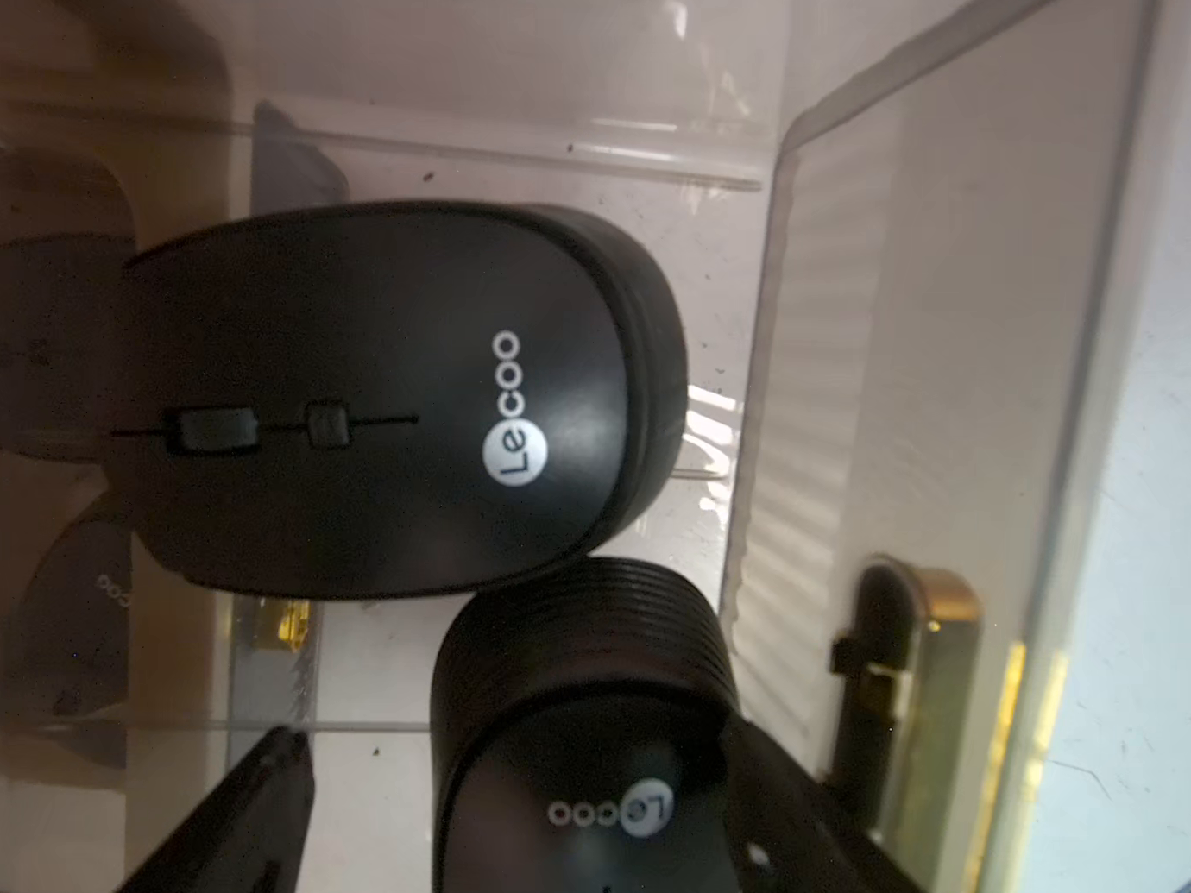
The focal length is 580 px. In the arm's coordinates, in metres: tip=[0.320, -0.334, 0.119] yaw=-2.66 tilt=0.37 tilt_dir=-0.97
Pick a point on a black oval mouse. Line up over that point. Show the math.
Black oval mouse: at (400, 383)
Spot straight below the gripper: (510, 761)
Offset right in the picture ~ -0.016 m
Offset up in the picture ~ 0.058 m
Picture right, in the arm's axes = (cos(yaw), sin(yaw)) = (cos(-2.66), sin(-2.66)) = (-0.886, -0.463)
Picture up, in the arm's axes = (-sin(yaw), cos(yaw)) = (0.463, -0.886)
Move = offset right * picture right + offset up * picture up = -0.016 * (-0.886, -0.463) + 0.058 * (0.463, -0.886) = (0.041, -0.044) m
New position = tip + move = (0.320, -0.334) + (0.041, -0.044) = (0.361, -0.378) m
Distance to move = sqrt(0.041**2 + (-0.044)**2) = 0.060 m
Lined up before moving (within 0.02 m)? 0.060 >= 0.02, so no
